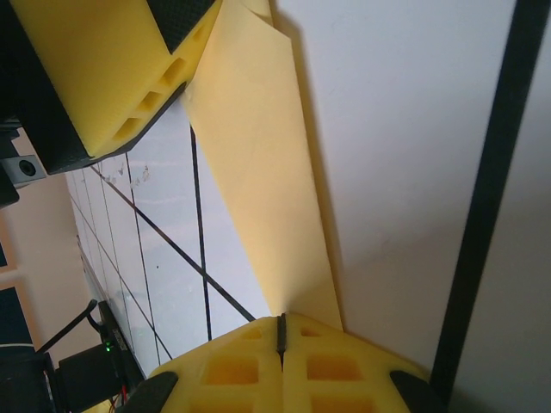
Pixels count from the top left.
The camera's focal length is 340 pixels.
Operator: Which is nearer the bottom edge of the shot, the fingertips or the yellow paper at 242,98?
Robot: the fingertips
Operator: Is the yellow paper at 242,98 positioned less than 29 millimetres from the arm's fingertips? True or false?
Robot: false
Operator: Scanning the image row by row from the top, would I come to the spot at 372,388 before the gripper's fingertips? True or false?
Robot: false
